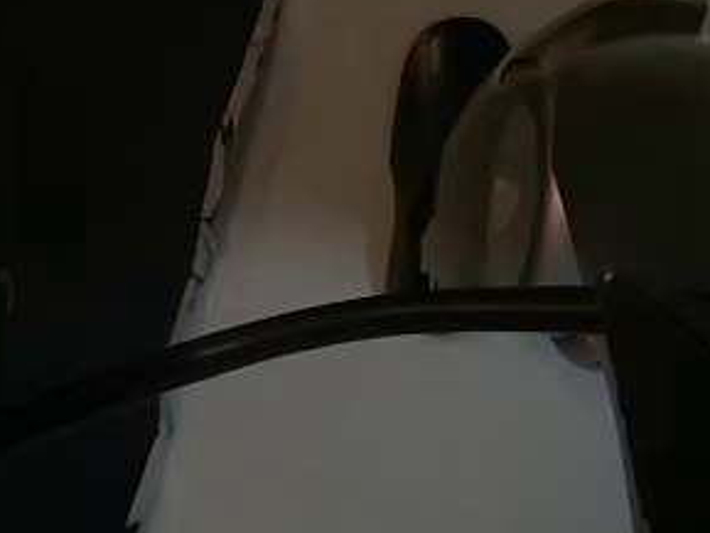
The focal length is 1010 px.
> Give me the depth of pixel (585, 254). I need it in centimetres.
Around 20.2 cm.
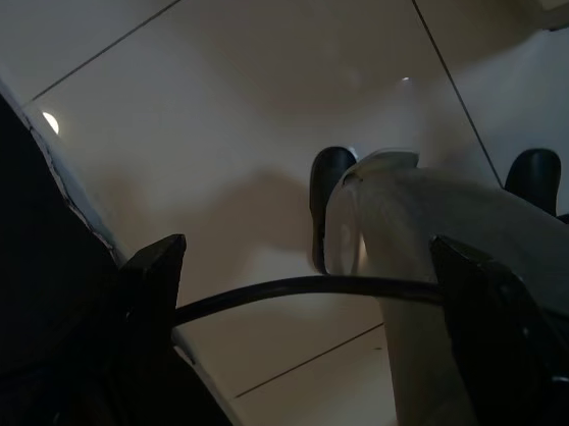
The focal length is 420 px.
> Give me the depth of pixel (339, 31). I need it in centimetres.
Around 55.3 cm.
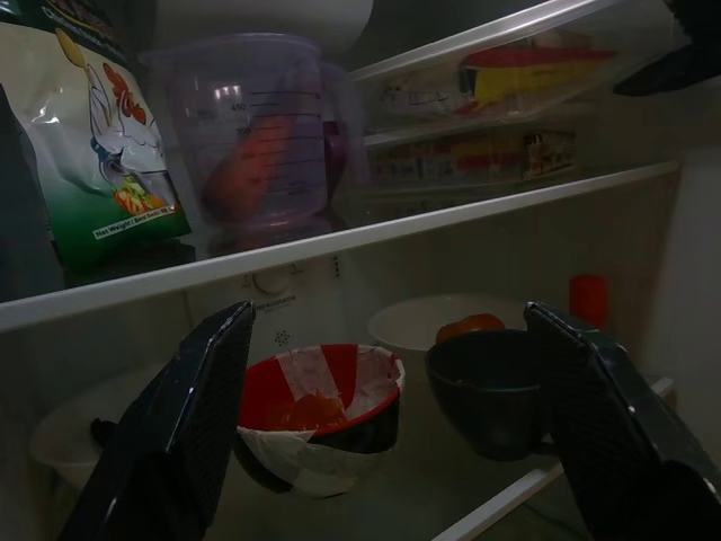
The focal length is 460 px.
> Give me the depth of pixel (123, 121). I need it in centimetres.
Around 20.7 cm.
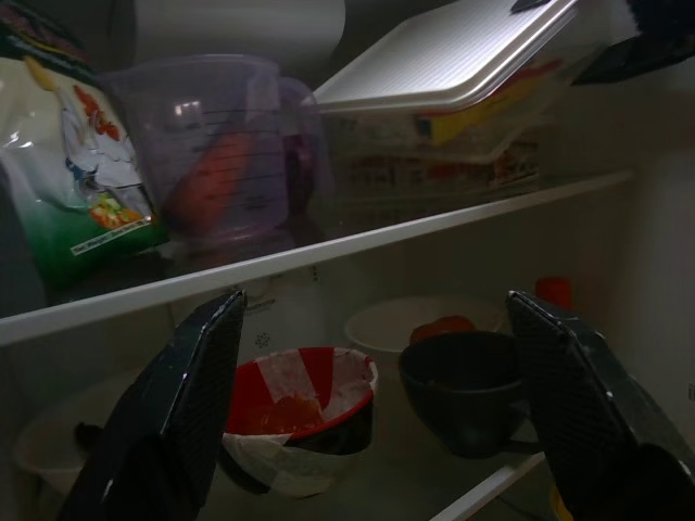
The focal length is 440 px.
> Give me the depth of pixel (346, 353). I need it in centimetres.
Around 34.6 cm.
